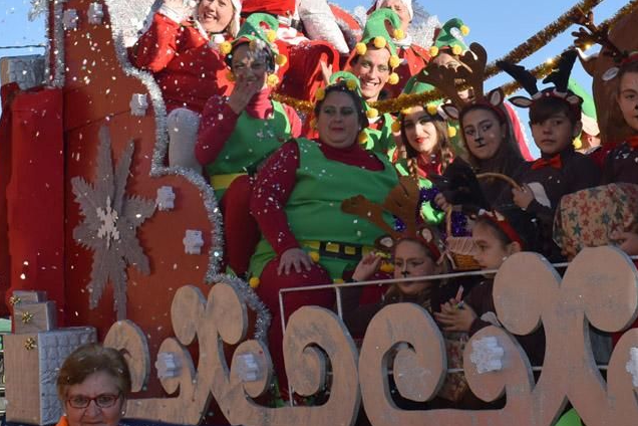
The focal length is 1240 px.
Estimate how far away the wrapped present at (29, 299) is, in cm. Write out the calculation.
Endpoints: (8, 301), (46, 293)
Physical size ≈ 18.0 cm
Size in the image = √((46 − 8)² + (301 − 293)²) = 39 px
Distance = focal length × physical size / size in the image = 1240 × 18.0 / 39 = 572.3 cm
